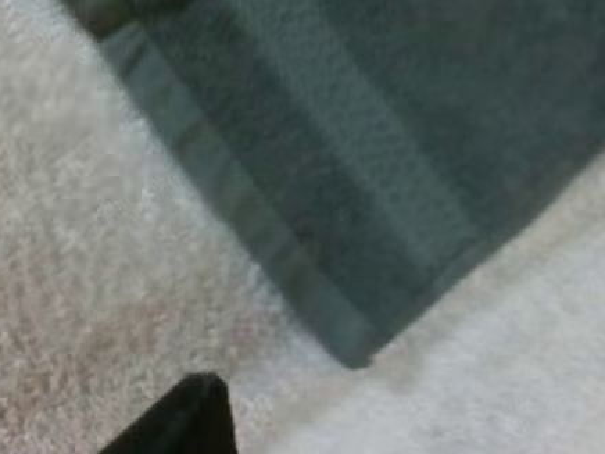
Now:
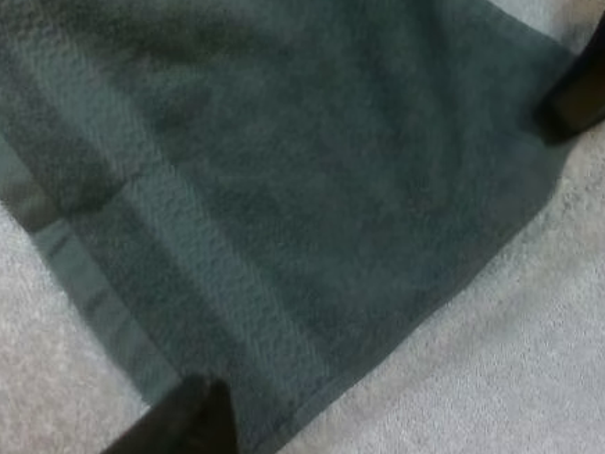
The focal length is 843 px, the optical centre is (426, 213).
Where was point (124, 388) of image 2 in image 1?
[227, 243]
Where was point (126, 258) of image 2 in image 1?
[222, 78]
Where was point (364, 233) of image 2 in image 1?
[519, 49]
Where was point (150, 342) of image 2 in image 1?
[258, 188]
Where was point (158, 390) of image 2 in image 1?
[270, 249]
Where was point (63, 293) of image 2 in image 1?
[143, 122]
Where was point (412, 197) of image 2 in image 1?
[586, 2]
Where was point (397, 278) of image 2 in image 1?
[557, 110]
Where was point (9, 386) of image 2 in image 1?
[85, 242]
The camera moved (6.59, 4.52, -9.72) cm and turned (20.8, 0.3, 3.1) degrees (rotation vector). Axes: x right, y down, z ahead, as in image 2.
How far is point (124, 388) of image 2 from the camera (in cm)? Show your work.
Same point in image 1: (227, 243)
Lens distortion: small
With the camera's turn undone = (227, 243) rotated by (-20.8, -0.3, -3.1) degrees = (216, 581)
Parallax in y = 581 - 388 = 193 px
Pixels from centre = 581 - 213 = 368 px
Depth = (focal length × move down - pixels from centre × move ahead) / parallax = (843 × 4.52 - 368 × (-9.72)) / 193 = (3810.36 - (-3576.96)) / 193 = 7387.32 / 193 = 38.3 cm
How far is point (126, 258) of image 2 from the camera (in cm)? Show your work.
Same point in image 1: (222, 78)
Lens distortion: small
With the camera's turn undone = (222, 78) rotated by (-20.8, -0.3, -3.1) degrees = (216, 399)
Parallax in y = 399 - 258 = 141 px
Pixels from centre = 399 - 213 = 186 px
Depth = (focal length × move down - pixels from centre × move ahead) / parallax = (843 × 4.52 - 186 × (-9.72)) / 141 = (3810.36 - (-1807.92)) / 141 = 5618.28 / 141 = 39.8 cm
